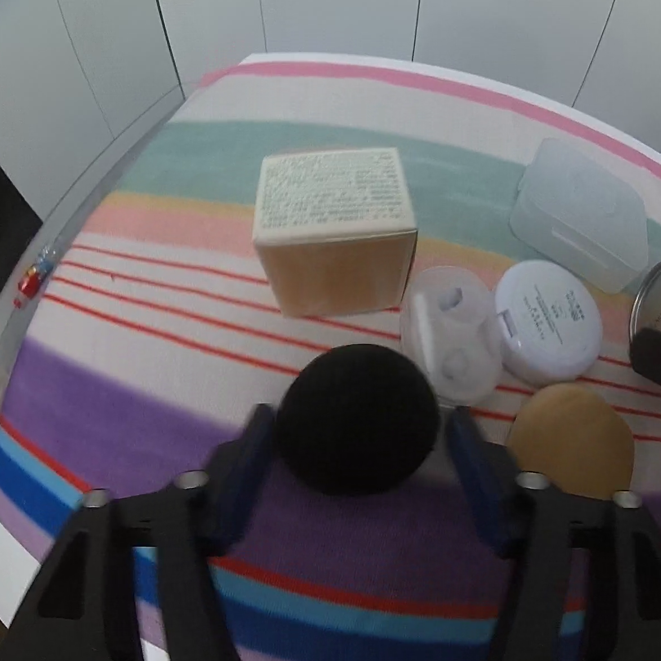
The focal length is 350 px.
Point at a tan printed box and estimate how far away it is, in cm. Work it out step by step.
Location: (337, 231)
Endpoints: (252, 237), (417, 229)
Size in pixels = √((417 − 252)² + (237 − 229)²) = 165 px
True size ≈ 5.0 cm
Depth = focal length × true size ÷ size in pixels = 350 × 5.0 ÷ 165 = 10.6 cm
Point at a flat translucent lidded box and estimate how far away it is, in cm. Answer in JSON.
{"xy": [582, 214], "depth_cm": 14.4}
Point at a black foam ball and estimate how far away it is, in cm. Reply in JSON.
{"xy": [358, 418], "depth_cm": 10.6}
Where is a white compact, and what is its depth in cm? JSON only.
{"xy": [549, 322], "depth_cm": 12.8}
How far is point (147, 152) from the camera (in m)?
0.197
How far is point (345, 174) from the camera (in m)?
0.109
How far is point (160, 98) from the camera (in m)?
0.940
